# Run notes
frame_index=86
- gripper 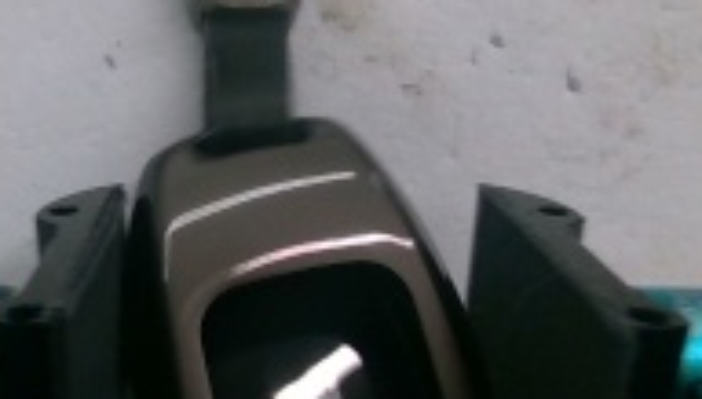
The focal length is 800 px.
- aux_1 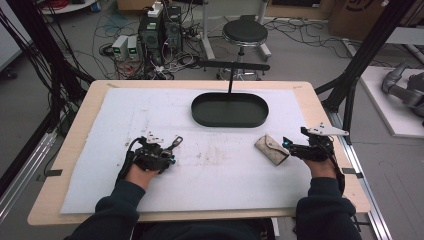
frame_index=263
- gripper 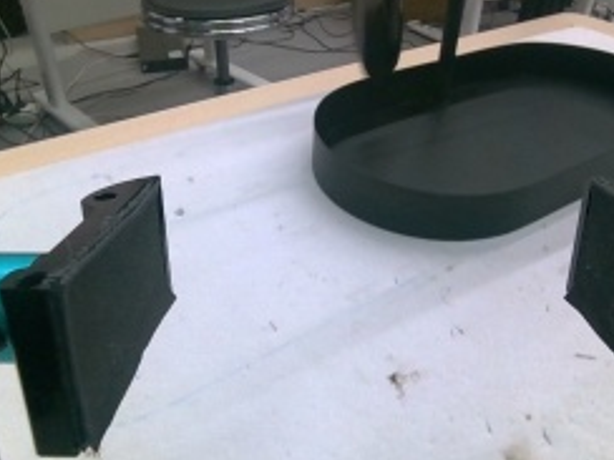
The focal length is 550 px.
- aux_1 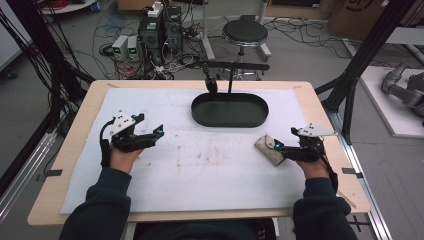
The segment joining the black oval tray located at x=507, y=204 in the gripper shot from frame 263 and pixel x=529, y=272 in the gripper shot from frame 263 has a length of four centimetres.
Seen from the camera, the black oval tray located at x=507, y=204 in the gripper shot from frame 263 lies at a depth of twenty-eight centimetres.
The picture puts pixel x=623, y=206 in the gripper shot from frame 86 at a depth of thirteen centimetres.
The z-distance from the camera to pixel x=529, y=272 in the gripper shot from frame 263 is twenty-seven centimetres.
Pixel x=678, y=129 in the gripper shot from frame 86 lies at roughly fourteen centimetres from the camera.
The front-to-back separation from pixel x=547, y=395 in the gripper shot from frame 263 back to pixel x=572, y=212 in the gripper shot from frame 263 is ten centimetres.
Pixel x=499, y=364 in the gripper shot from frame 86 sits nine centimetres from the camera.
